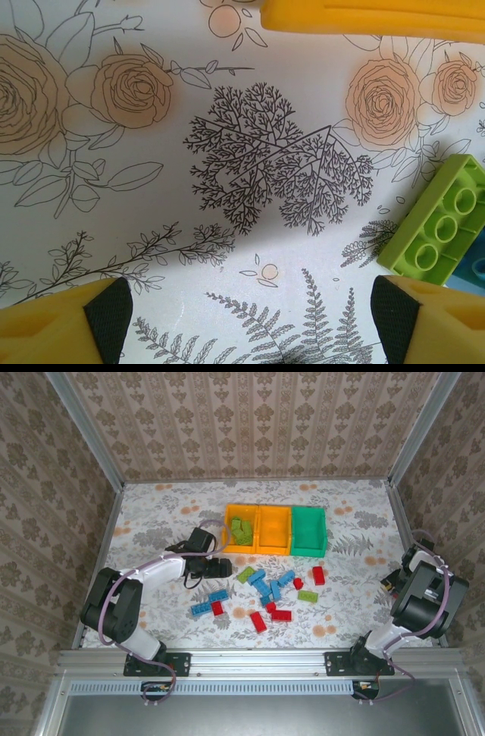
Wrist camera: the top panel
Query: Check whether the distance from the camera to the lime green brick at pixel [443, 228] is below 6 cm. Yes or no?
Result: no
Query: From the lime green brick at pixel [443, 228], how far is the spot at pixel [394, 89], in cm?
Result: ~7.0 cm
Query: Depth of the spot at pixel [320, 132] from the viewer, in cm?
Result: ~12.6 cm
